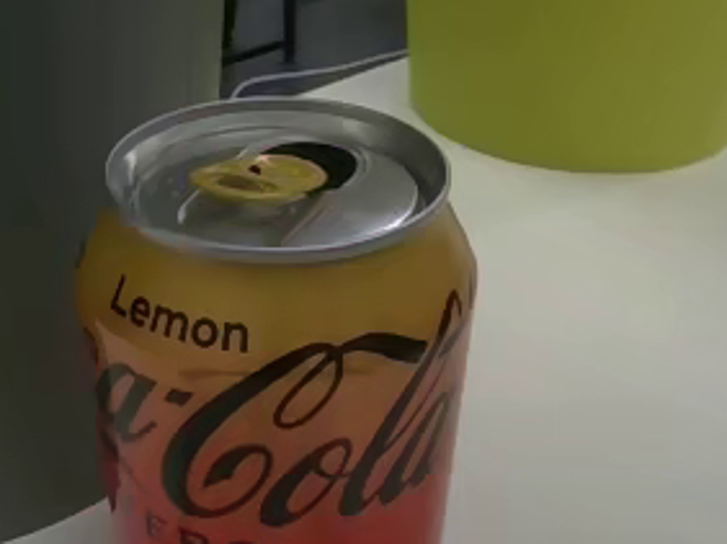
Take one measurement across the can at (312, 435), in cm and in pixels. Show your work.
Actual size ≈ 6.1 cm
Endpoints: (100, 410), (453, 452)
Size in pixels = √((453 - 100)² + (452 - 410)²) = 355 px
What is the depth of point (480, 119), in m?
0.442
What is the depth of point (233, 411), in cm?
14.7
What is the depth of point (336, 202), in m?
0.152
